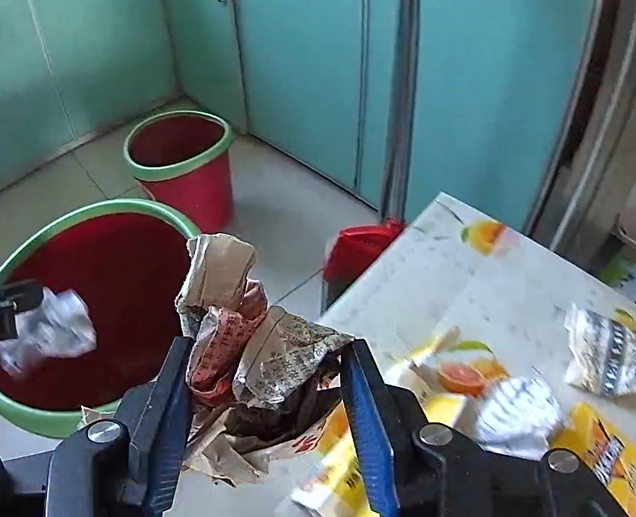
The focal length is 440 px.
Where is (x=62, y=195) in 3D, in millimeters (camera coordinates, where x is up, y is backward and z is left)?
(185, -1156, 768)

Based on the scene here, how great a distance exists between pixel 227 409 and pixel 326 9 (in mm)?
878

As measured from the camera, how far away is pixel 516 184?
0.722 metres

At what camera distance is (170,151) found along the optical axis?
3.356 feet

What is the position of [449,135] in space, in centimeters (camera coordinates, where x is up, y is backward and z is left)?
(22.5, -77.3, -25.0)

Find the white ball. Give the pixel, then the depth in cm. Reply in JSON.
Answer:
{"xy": [47, 333], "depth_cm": 28.5}

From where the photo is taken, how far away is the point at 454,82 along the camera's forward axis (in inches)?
27.42

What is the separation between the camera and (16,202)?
113.7cm

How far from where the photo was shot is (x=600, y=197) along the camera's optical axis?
389 millimetres

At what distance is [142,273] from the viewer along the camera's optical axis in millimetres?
463

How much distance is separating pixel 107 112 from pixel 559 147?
136.1cm

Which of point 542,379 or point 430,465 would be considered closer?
point 430,465

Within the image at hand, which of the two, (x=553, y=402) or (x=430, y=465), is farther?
(x=553, y=402)

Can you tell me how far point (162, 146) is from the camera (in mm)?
1000

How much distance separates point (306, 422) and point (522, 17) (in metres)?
0.657

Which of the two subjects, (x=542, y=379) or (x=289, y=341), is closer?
(x=289, y=341)

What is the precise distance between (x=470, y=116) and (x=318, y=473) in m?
0.654

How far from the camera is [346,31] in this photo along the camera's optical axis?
80.0 centimetres
